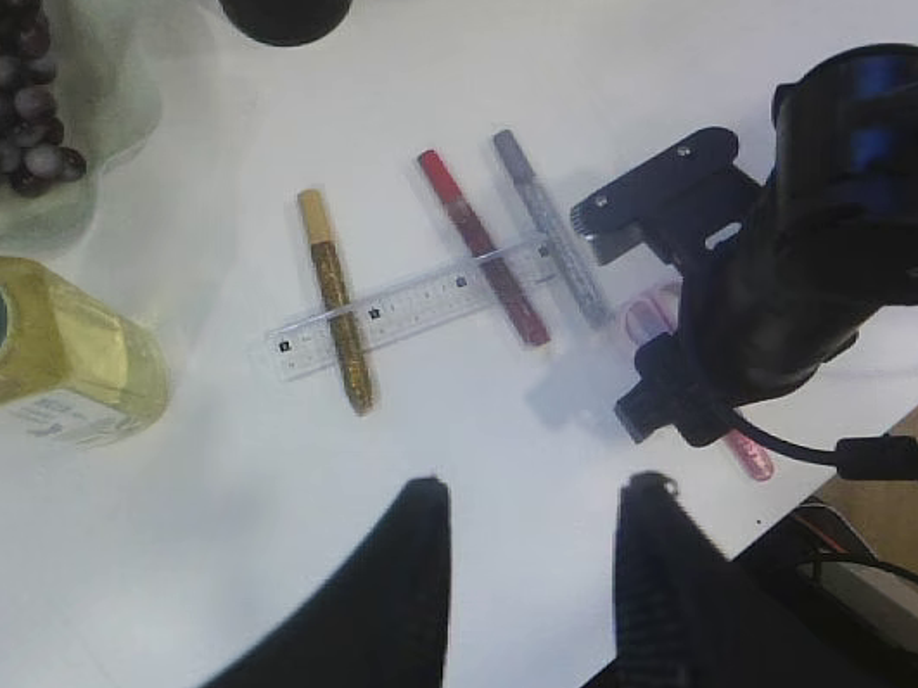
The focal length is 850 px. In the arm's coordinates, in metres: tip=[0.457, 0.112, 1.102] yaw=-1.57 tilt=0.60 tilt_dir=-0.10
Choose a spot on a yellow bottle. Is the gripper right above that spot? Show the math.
Yellow bottle: at (63, 370)
Spot straight below the gripper: (482, 513)
Gap right in the picture ≈ -0.167 m
Gap up in the picture ≈ 0.054 m
Picture right, in the arm's axes = (cos(yaw), sin(yaw)) = (cos(-1.57), sin(-1.57)) = (0.001, -1.000)
Picture up, in the arm's axes = (-sin(yaw), cos(yaw)) = (1.000, 0.001)
Move = gap right × picture right + gap up × picture up = -0.167 × (0.001, -1.000) + 0.054 × (1.000, 0.001) = (0.054, 0.167) m
Goal = tip + move = (0.457, 0.112) + (0.054, 0.167) = (0.511, 0.279) m
Distance to move = √(0.054² + 0.167²) = 0.176 m
Lined up (within 0.02 m)? 0.176 ≥ 0.02, so no
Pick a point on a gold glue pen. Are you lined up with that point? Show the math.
Gold glue pen: at (317, 223)
Spot straight below the gripper: (482, 513)
Gap right in the picture ≈ -0.096 m
Gap up in the picture ≈ 0.156 m
Picture right, in the arm's axes = (cos(yaw), sin(yaw)) = (cos(-1.57), sin(-1.57)) = (0.001, -1.000)
Picture up, in the arm's axes = (-sin(yaw), cos(yaw)) = (1.000, 0.001)
Move = gap right × picture right + gap up × picture up = -0.096 × (0.001, -1.000) + 0.156 × (1.000, 0.001) = (0.156, 0.096) m
Goal = tip + move = (0.457, 0.112) + (0.156, 0.096) = (0.613, 0.208) m
Distance to move = √(0.156² + 0.096²) = 0.183 m
Lined up (within 0.02 m)? 0.183 ≥ 0.02, so no
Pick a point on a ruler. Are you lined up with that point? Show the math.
Ruler: at (455, 289)
Spot straight below the gripper: (482, 513)
Gap right in the picture ≈ -0.018 m
Gap up in the picture ≈ 0.122 m
Picture right, in the arm's axes = (cos(yaw), sin(yaw)) = (cos(-1.57), sin(-1.57)) = (0.001, -1.000)
Picture up, in the arm's axes = (-sin(yaw), cos(yaw)) = (1.000, 0.001)
Move = gap right × picture right + gap up × picture up = -0.018 × (0.001, -1.000) + 0.122 × (1.000, 0.001) = (0.122, 0.018) m
Goal = tip + move = (0.457, 0.112) + (0.122, 0.018) = (0.579, 0.130) m
Distance to move = √(0.122² + 0.018²) = 0.123 m
Lined up (within 0.02 m)? 0.123 ≥ 0.02, so no
